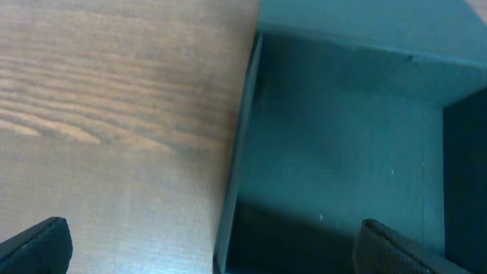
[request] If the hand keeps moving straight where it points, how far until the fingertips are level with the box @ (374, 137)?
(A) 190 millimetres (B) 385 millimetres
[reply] A
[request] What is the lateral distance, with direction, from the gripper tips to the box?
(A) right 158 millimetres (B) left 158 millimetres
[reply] A
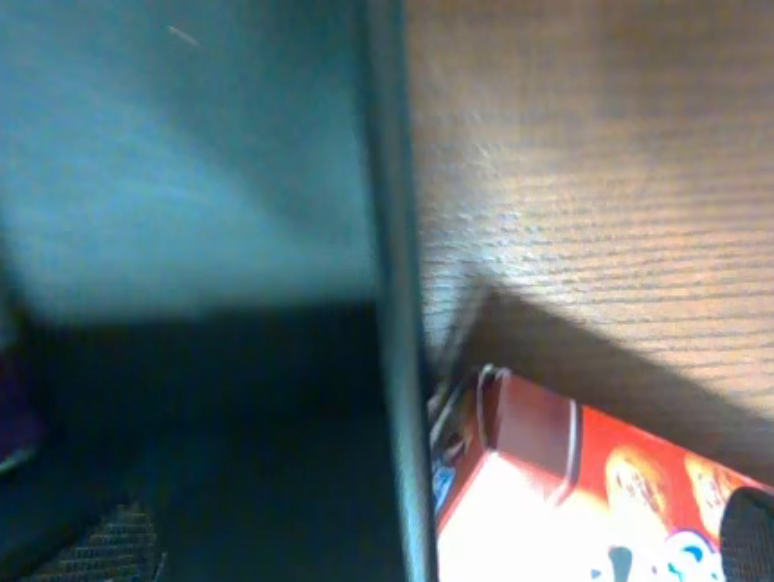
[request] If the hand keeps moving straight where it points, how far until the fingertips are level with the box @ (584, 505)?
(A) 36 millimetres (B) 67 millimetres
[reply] A
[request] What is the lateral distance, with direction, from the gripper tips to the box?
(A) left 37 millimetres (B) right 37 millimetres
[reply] B
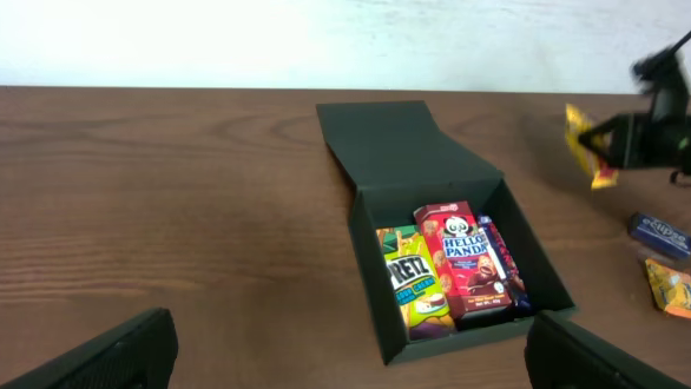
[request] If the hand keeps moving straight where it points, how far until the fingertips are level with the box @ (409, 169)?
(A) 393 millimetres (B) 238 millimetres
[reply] A
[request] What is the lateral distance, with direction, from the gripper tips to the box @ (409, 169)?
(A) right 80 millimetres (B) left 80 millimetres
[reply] A
